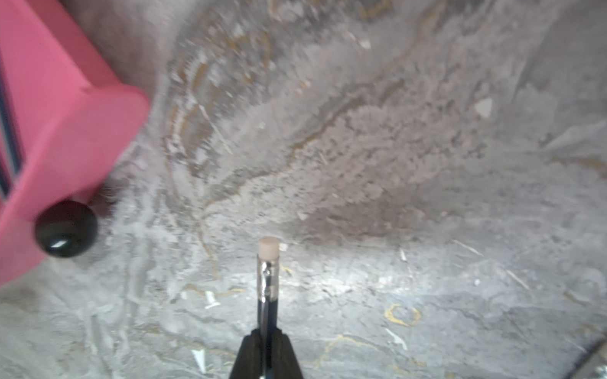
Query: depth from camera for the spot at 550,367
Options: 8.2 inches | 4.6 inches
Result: 4.6 inches
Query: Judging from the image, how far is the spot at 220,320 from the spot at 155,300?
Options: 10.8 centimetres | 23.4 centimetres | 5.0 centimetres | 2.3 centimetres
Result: 5.0 centimetres
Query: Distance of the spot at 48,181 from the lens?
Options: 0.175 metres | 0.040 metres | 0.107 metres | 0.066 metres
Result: 0.107 metres
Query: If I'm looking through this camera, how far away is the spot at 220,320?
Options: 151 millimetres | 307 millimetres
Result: 151 millimetres
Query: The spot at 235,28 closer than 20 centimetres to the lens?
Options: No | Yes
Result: Yes
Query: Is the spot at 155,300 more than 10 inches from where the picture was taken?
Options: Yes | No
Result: No
